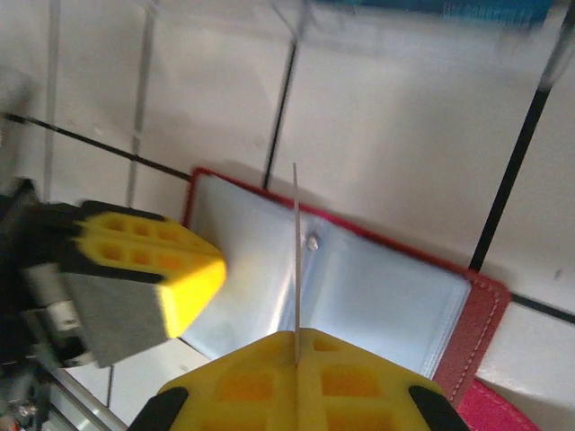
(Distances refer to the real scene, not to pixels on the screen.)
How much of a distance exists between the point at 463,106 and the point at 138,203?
0.622 feet

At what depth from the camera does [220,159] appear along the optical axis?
0.190m

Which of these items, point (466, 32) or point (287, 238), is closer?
point (466, 32)

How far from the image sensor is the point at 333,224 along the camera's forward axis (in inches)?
6.16

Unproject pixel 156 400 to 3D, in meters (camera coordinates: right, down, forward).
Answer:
(-0.023, 0.031, 0.061)

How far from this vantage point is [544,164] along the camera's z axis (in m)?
0.120

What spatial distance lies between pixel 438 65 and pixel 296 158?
0.229 feet

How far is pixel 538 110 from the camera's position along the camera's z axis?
119mm

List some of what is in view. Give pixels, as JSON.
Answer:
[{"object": "thin pale grey credit card", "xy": [296, 250]}]

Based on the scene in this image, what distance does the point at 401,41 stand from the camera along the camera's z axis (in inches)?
5.40

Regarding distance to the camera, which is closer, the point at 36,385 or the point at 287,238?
the point at 287,238

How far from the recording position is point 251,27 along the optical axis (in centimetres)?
17.1

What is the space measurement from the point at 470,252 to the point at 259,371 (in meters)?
0.101

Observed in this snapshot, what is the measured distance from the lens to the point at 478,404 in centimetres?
13.7

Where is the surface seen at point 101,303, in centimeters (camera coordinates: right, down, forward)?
(-7.2, 3.3, 13.7)

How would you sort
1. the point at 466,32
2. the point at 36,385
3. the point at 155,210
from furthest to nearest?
the point at 36,385 > the point at 155,210 > the point at 466,32

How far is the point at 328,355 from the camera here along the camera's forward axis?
75mm

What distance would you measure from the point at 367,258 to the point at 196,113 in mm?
121
